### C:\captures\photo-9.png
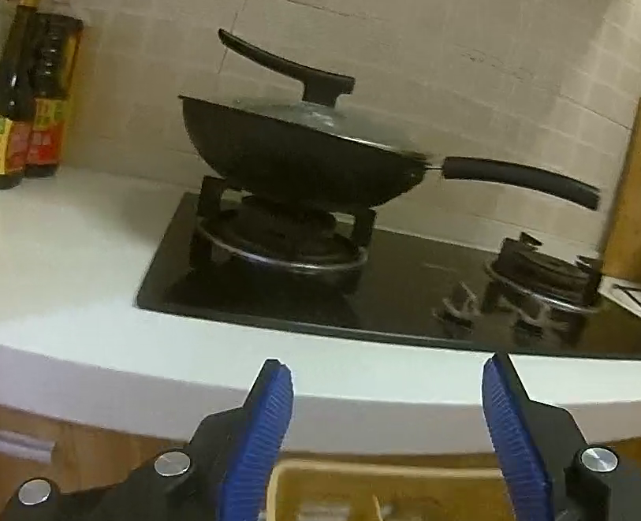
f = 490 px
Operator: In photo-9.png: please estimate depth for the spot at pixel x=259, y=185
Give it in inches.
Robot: 20.0 inches.
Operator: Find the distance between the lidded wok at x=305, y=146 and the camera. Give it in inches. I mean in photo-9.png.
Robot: That's 17.6 inches.
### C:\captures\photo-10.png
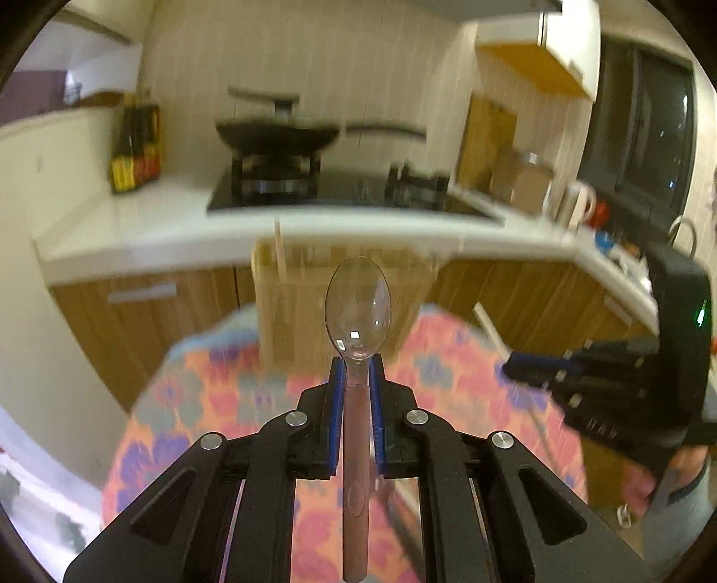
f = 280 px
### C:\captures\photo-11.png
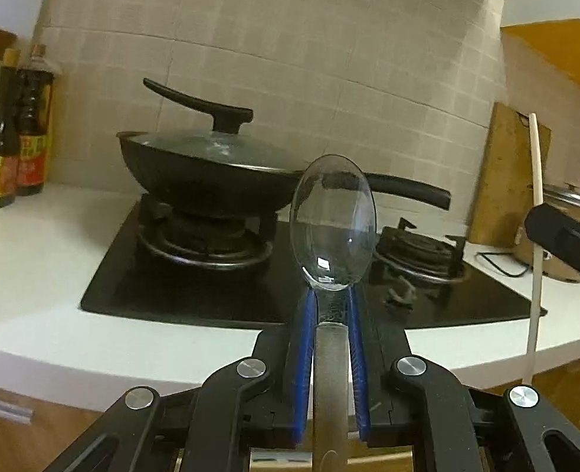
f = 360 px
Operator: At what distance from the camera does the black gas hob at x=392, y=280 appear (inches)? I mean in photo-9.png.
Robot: Depth: 22.5 inches.
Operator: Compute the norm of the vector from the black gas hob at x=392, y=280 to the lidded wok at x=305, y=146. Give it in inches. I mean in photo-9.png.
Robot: Approximately 8.1 inches.
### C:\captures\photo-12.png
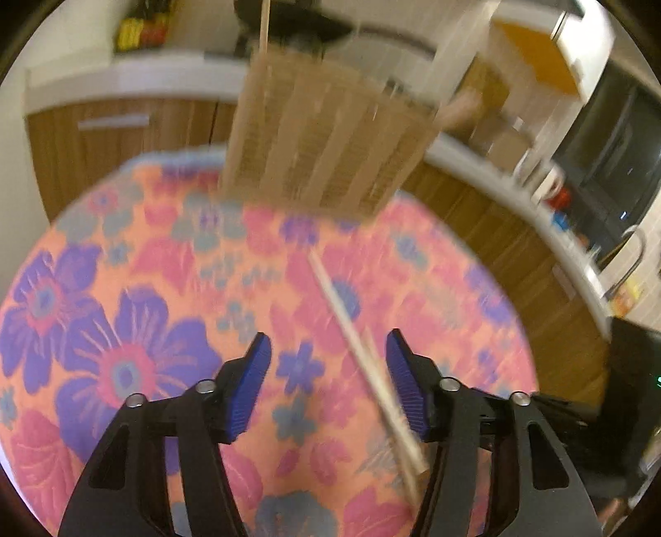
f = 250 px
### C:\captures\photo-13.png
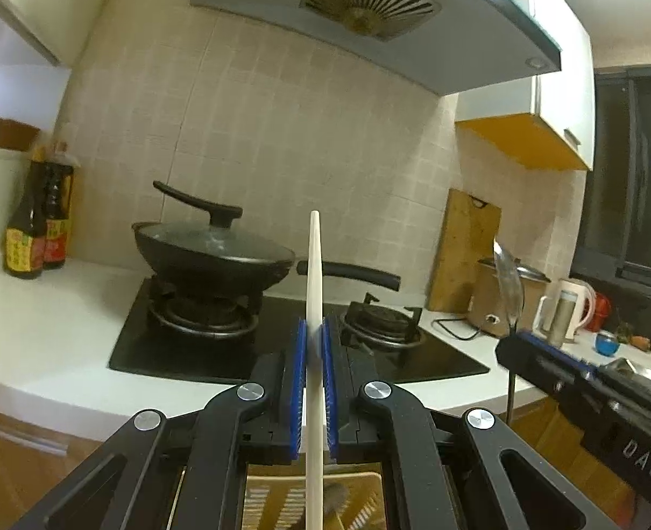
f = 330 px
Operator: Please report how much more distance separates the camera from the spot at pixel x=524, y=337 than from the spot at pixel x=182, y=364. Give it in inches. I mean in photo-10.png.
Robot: 27.4 inches, approximately.
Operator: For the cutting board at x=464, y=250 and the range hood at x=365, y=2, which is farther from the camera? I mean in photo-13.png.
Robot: My answer is the cutting board.
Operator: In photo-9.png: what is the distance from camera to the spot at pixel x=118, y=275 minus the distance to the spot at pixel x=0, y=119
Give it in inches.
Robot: Something like -3.6 inches.
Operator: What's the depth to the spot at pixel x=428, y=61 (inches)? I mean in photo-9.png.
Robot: Around 32.8 inches.
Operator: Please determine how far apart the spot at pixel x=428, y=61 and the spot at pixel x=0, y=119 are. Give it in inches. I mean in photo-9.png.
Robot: My estimate is 28.4 inches.
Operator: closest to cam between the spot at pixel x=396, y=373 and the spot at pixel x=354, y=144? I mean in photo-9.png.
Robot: The spot at pixel x=396, y=373 is nearer.
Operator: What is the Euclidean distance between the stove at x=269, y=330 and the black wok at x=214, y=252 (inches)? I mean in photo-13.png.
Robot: approx 9.2 inches
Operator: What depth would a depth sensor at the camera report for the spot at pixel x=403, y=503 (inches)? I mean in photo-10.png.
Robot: The depth is 8.2 inches.
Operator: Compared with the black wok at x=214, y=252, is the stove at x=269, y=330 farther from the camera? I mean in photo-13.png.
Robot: Yes
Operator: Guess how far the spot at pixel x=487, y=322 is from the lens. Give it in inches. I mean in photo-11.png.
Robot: It's 19.0 inches away.
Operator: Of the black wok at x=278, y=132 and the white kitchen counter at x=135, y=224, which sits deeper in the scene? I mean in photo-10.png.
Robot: The black wok, it's more distant.
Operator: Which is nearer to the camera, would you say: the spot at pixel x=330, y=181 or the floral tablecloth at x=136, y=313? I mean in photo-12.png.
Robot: The floral tablecloth at x=136, y=313, I think.
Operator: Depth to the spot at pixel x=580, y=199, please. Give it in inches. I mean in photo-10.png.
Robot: Roughly 32.8 inches from the viewpoint.
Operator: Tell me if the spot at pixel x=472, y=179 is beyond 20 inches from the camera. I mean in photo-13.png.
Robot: Yes
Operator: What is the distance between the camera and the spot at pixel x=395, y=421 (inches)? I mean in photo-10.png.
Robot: Close to 3.1 inches.
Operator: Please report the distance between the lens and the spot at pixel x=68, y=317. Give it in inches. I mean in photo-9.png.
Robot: I'd estimate 12.6 inches.
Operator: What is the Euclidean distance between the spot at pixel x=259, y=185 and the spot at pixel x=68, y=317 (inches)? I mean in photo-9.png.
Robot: The distance is about 10.0 inches.
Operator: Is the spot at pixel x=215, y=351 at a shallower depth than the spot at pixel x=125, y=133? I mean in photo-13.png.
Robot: Yes
